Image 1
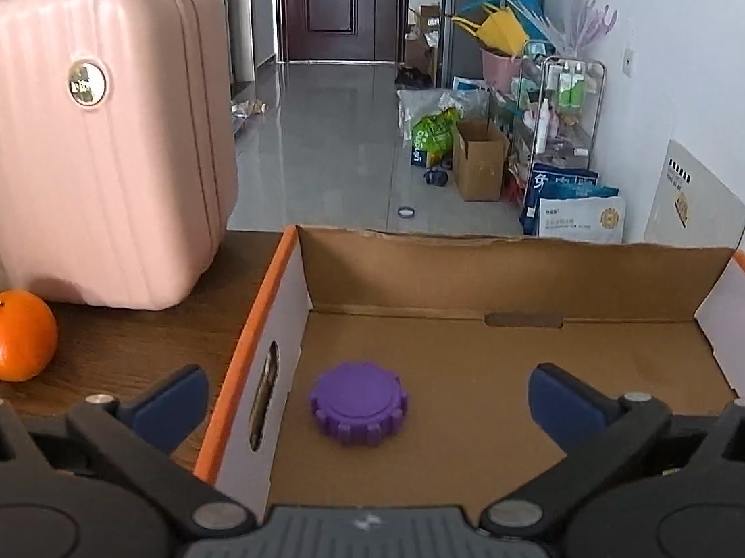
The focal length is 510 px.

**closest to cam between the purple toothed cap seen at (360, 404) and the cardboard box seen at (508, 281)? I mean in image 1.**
The purple toothed cap.

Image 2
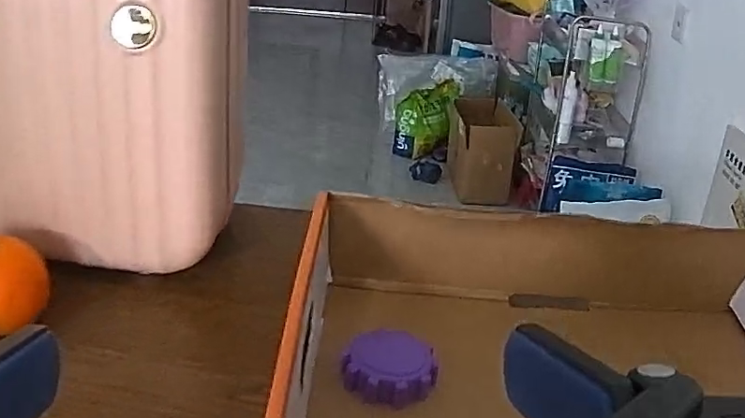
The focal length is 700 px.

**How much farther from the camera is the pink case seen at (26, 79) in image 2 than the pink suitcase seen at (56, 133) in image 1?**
5.6 inches.

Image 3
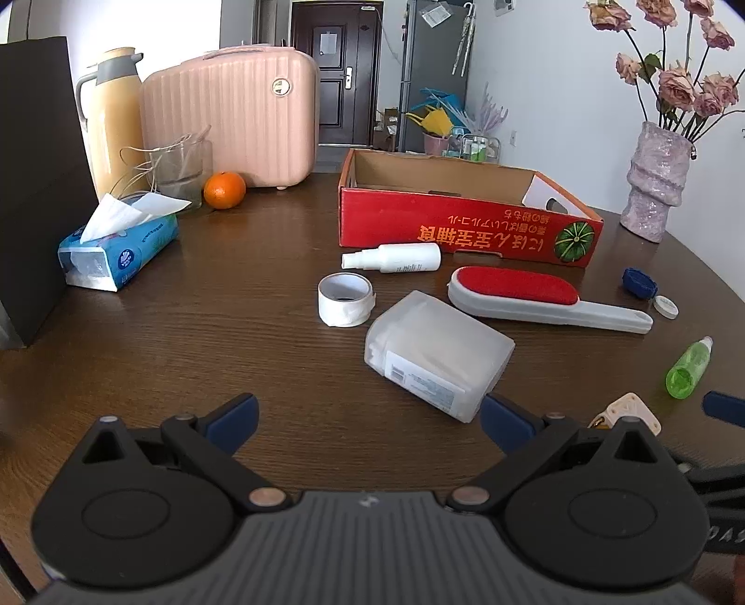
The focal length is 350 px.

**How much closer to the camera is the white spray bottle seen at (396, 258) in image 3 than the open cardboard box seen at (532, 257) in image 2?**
4.1 inches.

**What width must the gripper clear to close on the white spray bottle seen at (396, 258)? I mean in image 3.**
Approximately 1.1 inches.

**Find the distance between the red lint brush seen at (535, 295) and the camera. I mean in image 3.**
Approximately 11.1 inches.

